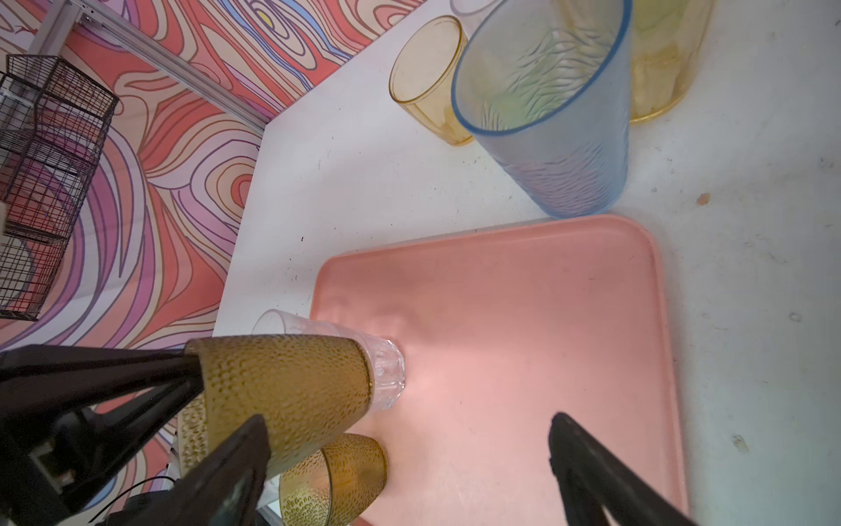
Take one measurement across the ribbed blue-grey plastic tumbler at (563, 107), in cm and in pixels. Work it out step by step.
True span ≈ 9.0 cm
Opposite edges: (453, 106), (629, 109)
Apparent span = √((629 − 453)² + (109 − 106)²) = 176 px
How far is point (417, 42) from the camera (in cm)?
30.0
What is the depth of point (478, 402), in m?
0.254
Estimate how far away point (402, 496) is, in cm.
27.6
